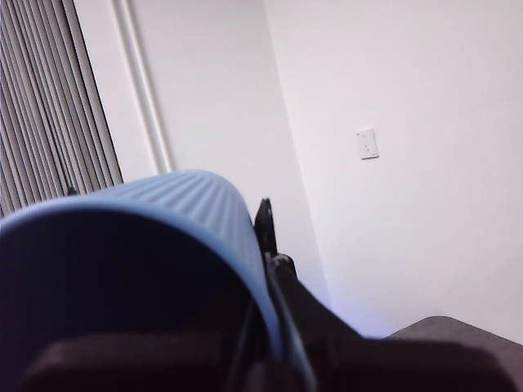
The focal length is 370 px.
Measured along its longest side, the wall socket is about 0.1 m.
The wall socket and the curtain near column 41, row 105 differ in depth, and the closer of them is the wall socket.
